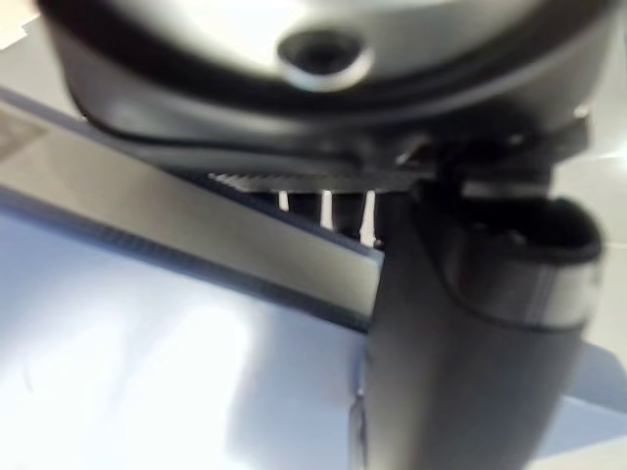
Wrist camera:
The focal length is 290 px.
Is the surface at (15, 392) nearer the camera than the surface at (296, 38), or is it the reverse? Reply in plain English.
Pretty sure it's the surface at (296, 38).
How far is the surface at (474, 54) from where the picture was taken, in mm? Reply in plain English.
48 millimetres or so.
From this vantage point, how far off is the surface at (7, 333), in mm? Reply in plain English.
It's about 65 millimetres away.
Say which is more distant from the camera: the surface at (452, 159) or the surface at (97, 430). Reply in plain English.
That would be the surface at (97, 430).
Please tell me the depth of the surface at (276, 261) as seen from the camera. Report lengths in mm. Reply in plain English.
76 millimetres.
